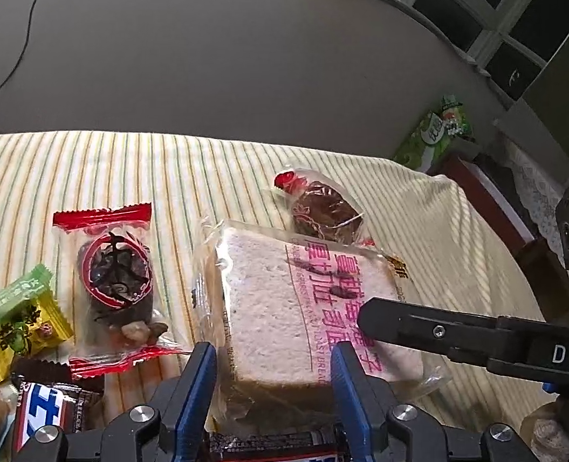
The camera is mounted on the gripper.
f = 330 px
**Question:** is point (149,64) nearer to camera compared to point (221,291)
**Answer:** nope

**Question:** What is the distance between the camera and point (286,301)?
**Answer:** 135 mm

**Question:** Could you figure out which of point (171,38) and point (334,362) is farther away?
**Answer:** point (171,38)

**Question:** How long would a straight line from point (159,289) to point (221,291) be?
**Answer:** 50 mm

